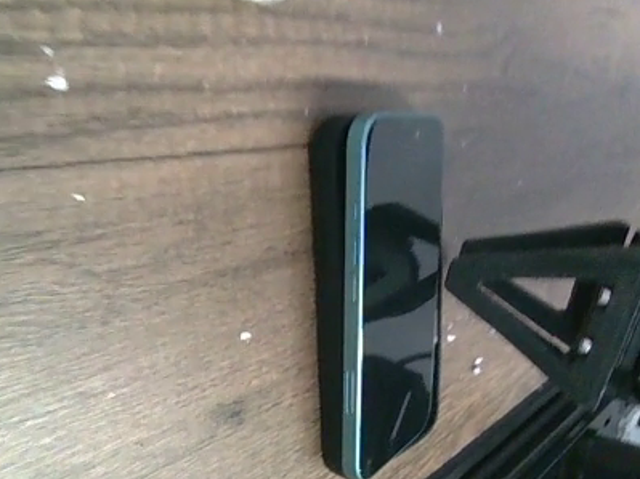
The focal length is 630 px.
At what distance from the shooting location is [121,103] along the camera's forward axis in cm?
18.2

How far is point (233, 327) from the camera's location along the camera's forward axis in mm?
218

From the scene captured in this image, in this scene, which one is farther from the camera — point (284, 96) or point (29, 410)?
point (284, 96)

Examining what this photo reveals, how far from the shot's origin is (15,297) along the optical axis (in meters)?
0.161

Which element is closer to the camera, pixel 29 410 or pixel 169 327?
pixel 29 410

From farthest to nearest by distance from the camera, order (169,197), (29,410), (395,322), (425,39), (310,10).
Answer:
(425,39) → (395,322) → (310,10) → (169,197) → (29,410)

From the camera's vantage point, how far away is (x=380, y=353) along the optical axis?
256mm

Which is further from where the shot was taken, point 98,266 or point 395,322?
point 395,322

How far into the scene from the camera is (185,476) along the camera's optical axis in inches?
8.05

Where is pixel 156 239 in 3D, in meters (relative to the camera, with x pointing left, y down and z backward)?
(0.050, 0.000, -0.192)

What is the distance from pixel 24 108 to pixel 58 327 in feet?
0.191

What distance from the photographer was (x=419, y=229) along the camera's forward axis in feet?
0.886

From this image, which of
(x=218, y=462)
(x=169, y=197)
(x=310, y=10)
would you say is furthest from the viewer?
(x=310, y=10)

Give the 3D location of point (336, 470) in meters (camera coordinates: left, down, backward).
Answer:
(-0.007, 0.097, -0.256)

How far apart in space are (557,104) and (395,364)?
0.236 m

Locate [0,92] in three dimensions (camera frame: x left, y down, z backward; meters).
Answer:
(0.079, -0.036, -0.157)

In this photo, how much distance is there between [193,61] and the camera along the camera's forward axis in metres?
0.199

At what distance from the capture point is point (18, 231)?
161 millimetres

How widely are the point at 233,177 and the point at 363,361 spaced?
9.0cm

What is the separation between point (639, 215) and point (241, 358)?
0.475 m

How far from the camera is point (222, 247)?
212 mm

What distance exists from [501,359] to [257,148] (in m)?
0.233

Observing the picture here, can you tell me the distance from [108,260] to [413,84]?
169mm
